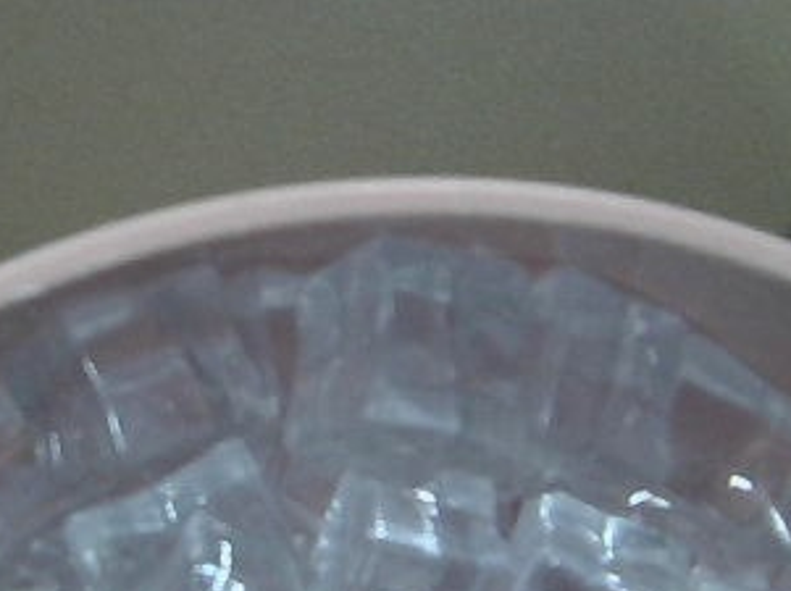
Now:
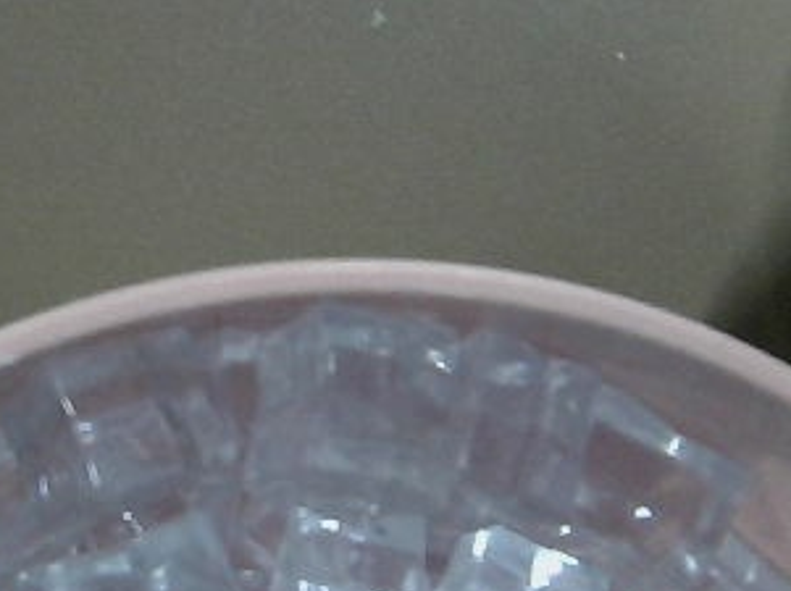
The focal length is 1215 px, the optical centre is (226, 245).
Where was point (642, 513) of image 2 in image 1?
[730, 477]
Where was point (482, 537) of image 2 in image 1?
[547, 502]
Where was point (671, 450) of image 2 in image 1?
[761, 408]
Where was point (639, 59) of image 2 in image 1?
out of view
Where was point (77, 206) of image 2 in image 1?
[91, 148]
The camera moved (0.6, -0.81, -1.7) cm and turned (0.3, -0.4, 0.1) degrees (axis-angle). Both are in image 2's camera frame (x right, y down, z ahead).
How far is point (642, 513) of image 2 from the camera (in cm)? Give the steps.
Match in image 1: (730, 477)
Lens distortion: small
Corrected for the turn = (730, 477) rotated by (-0.3, 0.4, -0.1) degrees = (741, 483)
Shift in x = 741 − 642 = 99 px
Pixels from centre = 741 − 226 = 515 px
Depth = (focal length × move right − pixels from centre × move ahead) / shift = (1215 × 0.6 − 515 × (-1.7)) / 99 = (729 − (-875.5)) / 99 = 1604.5 / 99 = 16.2 cm
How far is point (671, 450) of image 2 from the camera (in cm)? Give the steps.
Match in image 1: (761, 408)
Lens distortion: small
Corrected for the turn = (761, 408) rotated by (-0.3, 0.4, -0.1) degrees = (772, 414)
Shift in x = 772 − 671 = 101 px
Pixels from centre = 772 − 226 = 546 px
Depth = (focal length × move right − pixels from centre × move ahead) / shift = (1215 × 0.6 − 546 × (-1.7)) / 101 = (729 − (-928.2)) / 101 = 1657.2 / 101 = 16.4 cm
